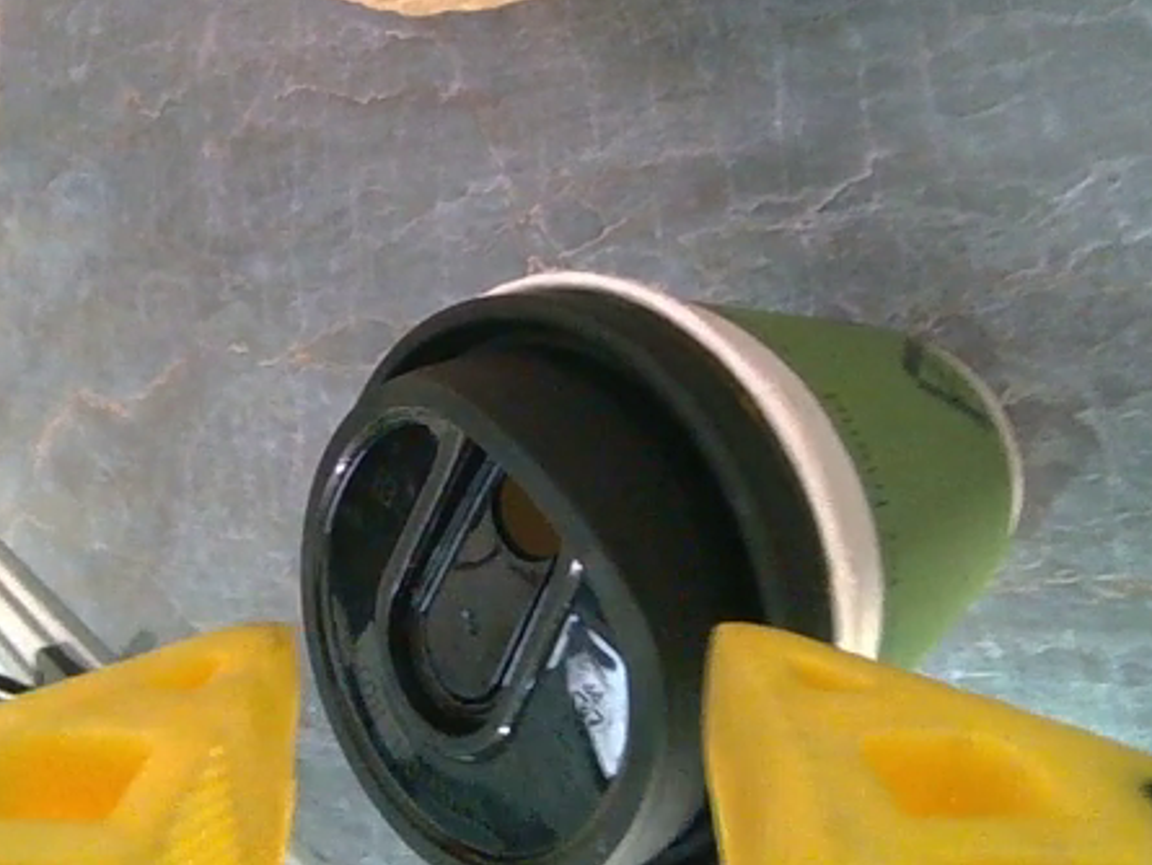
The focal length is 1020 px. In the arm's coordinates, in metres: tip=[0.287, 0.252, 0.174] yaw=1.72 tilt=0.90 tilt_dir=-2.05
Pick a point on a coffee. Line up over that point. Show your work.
Coffee: pixel (544, 612)
Going straight down, the gripper lands at: (690, 608)
Gap right in the picture ≈ -0.020 m
Gap up in the picture ≈ -0.004 m
Picture right, in the arm's axes = (cos(yaw), sin(yaw)) = (cos(1.72), sin(1.72)) = (-0.149, 0.989)
Picture up, in the arm's axes = (-sin(yaw), cos(yaw)) = (-0.989, -0.149)
Move = gap right × picture right + gap up × picture up = -0.020 × (-0.149, 0.989) + (-0.004) × (-0.989, -0.149) = (0.007, -0.019) m
Goal = tip + move = (0.287, 0.252) + (0.007, -0.019) = (0.294, 0.233) m
Length of the move = √(0.007² + (-0.019)²) = 0.02025 m
Lined up before moving (within 0.02 m)? 0.02025 ≥ 0.02, so no
